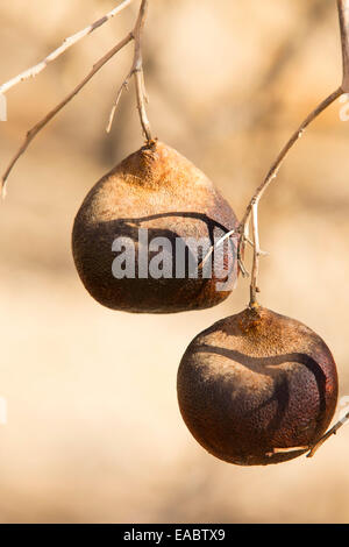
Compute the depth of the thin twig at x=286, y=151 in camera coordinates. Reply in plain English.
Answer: Around 40.1 cm.
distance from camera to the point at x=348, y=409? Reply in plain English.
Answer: Approximately 40.3 cm.
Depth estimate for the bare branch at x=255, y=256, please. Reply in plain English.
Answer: I'd say 40.0 cm.
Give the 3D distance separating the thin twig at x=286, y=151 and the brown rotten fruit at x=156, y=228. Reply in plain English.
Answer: 4.5 cm
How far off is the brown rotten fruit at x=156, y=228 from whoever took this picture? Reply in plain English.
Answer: I'd say 41.2 cm.
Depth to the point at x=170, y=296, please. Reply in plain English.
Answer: It's about 42.3 cm away.
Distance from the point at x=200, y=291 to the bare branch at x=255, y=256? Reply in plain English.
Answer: It comes to 3.2 cm.
